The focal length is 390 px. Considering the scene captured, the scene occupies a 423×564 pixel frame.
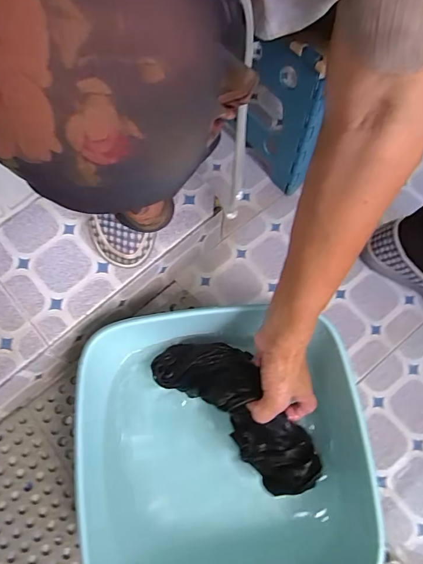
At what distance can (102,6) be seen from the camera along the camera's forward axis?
4.85 inches

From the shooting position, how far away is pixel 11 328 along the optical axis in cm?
47.3

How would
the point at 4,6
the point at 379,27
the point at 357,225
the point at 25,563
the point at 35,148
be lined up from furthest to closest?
the point at 25,563 → the point at 357,225 → the point at 379,27 → the point at 35,148 → the point at 4,6

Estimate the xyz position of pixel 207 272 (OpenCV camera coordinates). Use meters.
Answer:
(-0.008, -0.014, 0.621)

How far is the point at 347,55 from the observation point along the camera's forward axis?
0.263m

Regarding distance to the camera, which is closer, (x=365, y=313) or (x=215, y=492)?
(x=215, y=492)

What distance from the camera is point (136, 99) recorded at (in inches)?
5.41

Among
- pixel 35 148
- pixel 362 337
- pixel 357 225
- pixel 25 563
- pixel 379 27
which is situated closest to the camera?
pixel 35 148

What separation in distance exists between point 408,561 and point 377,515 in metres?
0.177

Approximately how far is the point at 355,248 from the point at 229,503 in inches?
14.04

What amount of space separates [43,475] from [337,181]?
51.4cm

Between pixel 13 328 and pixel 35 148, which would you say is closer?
pixel 35 148

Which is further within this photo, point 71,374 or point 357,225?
point 71,374

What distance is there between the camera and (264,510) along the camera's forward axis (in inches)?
18.74

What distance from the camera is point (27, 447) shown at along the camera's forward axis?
20.40 inches

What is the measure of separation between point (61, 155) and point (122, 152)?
23 millimetres

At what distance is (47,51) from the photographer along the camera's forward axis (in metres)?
0.125

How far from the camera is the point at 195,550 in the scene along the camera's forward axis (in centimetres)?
45.2

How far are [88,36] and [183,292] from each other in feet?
1.607

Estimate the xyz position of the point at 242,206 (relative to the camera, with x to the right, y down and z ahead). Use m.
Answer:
(0.051, -0.127, 0.670)

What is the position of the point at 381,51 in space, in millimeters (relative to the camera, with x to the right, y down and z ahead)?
(100, -136, 244)

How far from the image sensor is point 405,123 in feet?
0.925

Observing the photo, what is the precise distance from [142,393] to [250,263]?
0.264 metres
